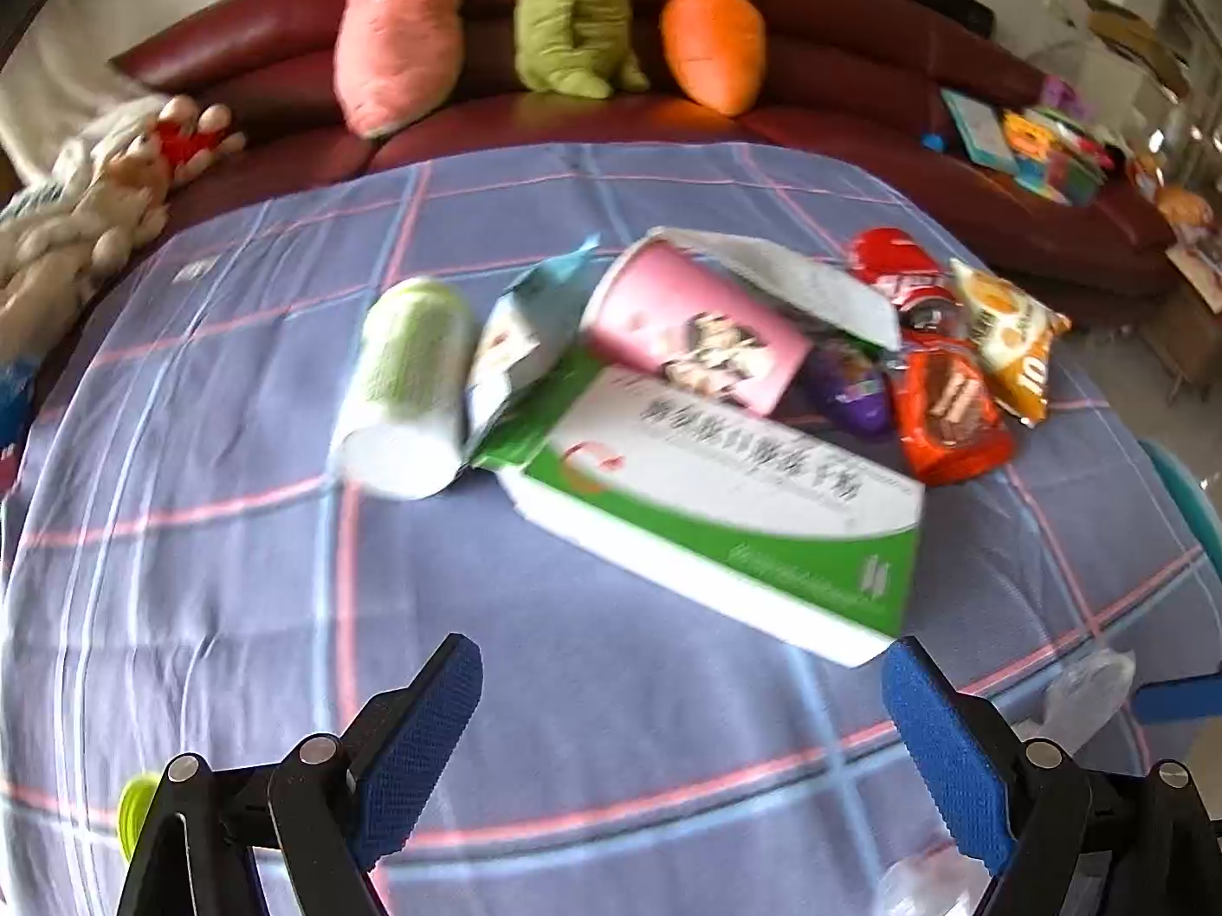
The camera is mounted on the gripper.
**closer to camera: the pink paper cup or the green-and-white box?**
The green-and-white box

**Width of the green-and-white box please.**
Approximately 7.2 cm

